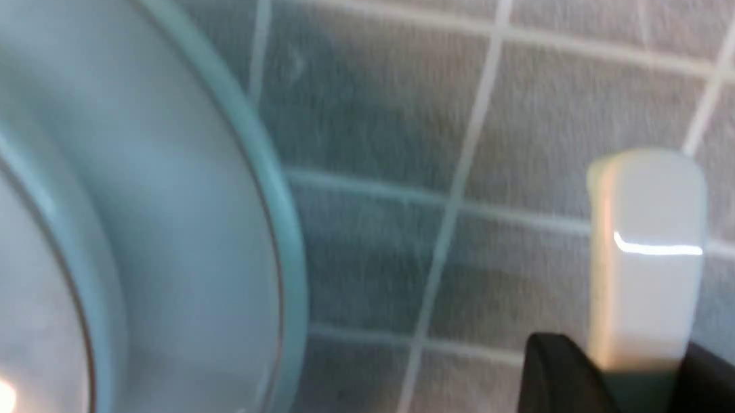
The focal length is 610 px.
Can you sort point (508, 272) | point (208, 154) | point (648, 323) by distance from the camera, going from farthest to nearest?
point (508, 272), point (208, 154), point (648, 323)

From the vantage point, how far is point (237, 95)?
0.12 meters

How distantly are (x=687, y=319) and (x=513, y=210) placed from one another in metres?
0.05

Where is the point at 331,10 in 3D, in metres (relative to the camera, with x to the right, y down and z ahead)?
(-0.007, -0.040, 0.128)

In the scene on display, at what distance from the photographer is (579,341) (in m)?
0.15

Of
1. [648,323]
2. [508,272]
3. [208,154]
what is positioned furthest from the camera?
[508,272]

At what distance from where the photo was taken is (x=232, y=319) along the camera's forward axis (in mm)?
138

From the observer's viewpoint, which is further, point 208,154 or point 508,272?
point 508,272

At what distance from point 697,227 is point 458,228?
57 mm

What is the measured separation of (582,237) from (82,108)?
0.367 feet

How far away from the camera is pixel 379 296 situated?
15.0 cm

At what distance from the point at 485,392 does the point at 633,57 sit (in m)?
0.09

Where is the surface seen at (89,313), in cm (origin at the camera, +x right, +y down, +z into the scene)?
(-6.1, 2.4, 13.7)

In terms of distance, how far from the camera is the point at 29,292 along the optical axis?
5.63 inches

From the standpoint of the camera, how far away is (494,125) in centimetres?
13.5

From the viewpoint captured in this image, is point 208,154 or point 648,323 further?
point 208,154

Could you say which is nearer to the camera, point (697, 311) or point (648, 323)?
point (648, 323)

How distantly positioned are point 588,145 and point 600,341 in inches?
2.03

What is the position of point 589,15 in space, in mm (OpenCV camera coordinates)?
(45, -39, 127)

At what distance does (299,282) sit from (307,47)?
0.163 feet

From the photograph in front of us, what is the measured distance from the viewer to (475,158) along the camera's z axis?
13.7 cm

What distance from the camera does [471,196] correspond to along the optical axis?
0.460ft

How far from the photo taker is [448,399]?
15.9 cm
